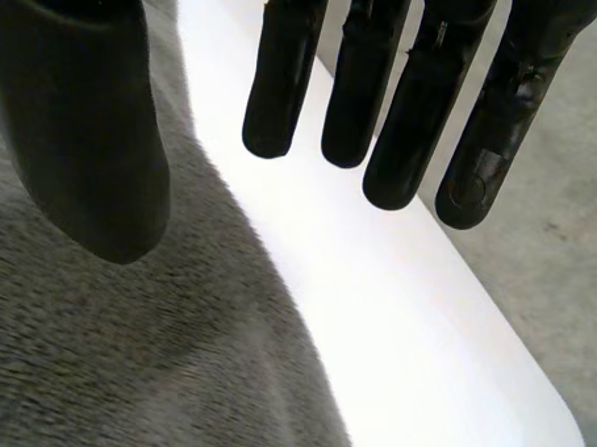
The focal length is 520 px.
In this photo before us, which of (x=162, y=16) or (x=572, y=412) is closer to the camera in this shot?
(x=162, y=16)

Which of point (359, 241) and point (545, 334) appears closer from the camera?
point (359, 241)

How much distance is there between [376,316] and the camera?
42.4 cm

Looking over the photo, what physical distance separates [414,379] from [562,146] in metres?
0.336

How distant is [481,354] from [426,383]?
0.455ft

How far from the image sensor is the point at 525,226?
617 millimetres

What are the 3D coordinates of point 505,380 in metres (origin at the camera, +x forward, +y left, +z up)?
(0.544, -0.220, -0.167)

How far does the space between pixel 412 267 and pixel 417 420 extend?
0.171m

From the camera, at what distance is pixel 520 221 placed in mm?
619

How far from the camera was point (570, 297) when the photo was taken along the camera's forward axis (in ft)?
2.025

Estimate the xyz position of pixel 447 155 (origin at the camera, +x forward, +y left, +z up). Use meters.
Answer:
(0.637, -0.183, 0.083)

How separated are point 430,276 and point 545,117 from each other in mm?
225

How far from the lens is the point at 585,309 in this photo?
613 mm

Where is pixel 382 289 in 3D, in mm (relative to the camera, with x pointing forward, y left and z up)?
(453, -73, -58)

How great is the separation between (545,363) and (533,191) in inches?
8.78

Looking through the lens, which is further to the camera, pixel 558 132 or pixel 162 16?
pixel 558 132

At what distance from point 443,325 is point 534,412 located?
165 millimetres

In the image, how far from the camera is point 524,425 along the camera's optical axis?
1.688 ft

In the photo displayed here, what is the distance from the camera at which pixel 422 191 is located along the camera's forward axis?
25.83 inches

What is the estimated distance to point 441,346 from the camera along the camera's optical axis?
0.476 meters

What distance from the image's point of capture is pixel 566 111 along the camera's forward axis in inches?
22.41
